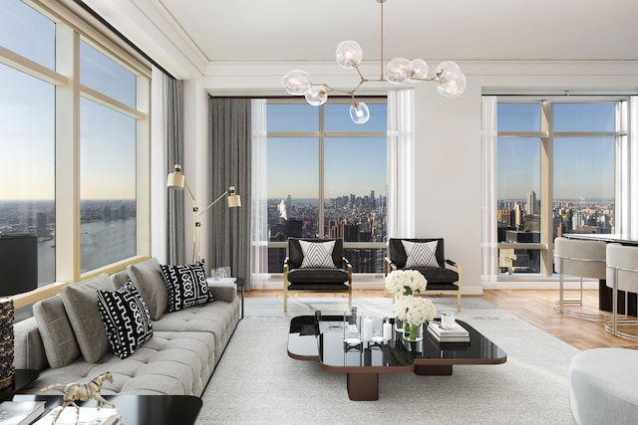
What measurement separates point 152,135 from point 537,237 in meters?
5.86

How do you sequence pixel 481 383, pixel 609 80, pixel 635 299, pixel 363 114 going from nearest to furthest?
pixel 481 383 < pixel 363 114 < pixel 635 299 < pixel 609 80

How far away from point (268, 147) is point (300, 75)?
10.3 ft

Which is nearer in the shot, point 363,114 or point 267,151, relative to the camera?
point 363,114

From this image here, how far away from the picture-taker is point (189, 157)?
5508 mm

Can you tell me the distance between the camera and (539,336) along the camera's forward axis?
4.03 meters

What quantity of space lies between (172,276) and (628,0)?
494 cm

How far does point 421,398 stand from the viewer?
2730mm

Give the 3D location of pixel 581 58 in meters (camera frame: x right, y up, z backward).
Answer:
(3.53, 2.08, -5.58)

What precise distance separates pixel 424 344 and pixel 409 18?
3243mm

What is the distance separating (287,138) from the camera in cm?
645

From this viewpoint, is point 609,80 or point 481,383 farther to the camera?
point 609,80

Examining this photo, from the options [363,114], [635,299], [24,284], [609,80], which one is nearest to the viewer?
[24,284]

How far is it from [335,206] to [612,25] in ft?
13.2

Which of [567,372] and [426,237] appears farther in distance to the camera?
[426,237]

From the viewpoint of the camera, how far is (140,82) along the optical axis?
500cm

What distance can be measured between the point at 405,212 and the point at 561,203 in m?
2.58

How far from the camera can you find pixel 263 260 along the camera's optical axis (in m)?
6.36

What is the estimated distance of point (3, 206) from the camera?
9.70 ft

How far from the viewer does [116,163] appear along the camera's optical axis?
14.9 feet

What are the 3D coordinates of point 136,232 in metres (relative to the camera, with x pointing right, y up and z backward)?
(-2.22, -0.24, -5.03)

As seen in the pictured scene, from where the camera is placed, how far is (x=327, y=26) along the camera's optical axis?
4500 millimetres

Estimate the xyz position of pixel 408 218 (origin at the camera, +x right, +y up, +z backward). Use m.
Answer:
(1.31, -0.09, -6.10)
